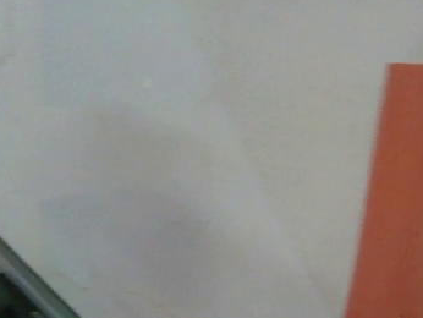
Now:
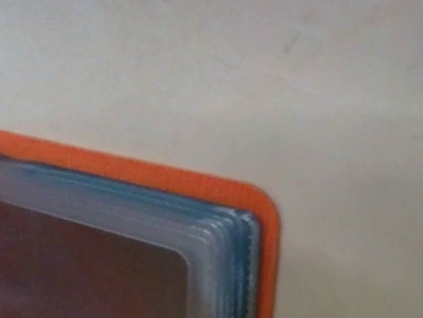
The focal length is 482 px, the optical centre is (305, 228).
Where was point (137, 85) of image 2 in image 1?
out of view
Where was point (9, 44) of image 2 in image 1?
out of view
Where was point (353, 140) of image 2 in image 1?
out of view
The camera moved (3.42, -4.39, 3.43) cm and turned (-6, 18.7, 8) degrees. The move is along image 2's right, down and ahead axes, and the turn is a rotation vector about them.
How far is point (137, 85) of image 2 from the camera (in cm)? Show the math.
In image 1: out of view, so can't triangulate
Depth ≈ 8.9 cm
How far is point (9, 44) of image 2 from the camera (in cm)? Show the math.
In image 1: out of view, so can't triangulate
Depth ≈ 9.6 cm
